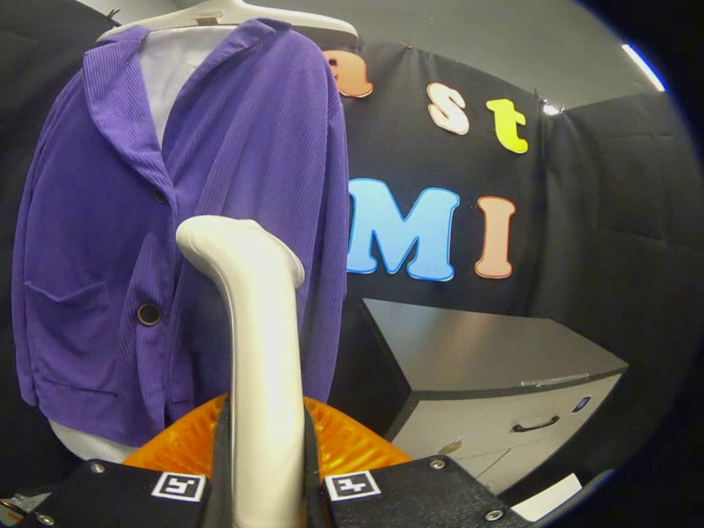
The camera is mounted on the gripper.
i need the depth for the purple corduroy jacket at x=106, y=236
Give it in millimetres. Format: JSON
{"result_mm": 215}

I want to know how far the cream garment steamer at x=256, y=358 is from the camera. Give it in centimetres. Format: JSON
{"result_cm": 11.5}

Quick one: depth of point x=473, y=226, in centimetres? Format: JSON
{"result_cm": 92.7}

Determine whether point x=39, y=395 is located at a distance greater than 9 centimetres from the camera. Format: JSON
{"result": true}

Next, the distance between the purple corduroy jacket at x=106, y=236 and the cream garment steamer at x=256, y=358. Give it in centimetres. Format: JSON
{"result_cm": 22.4}

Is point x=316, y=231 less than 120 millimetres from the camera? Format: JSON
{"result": false}

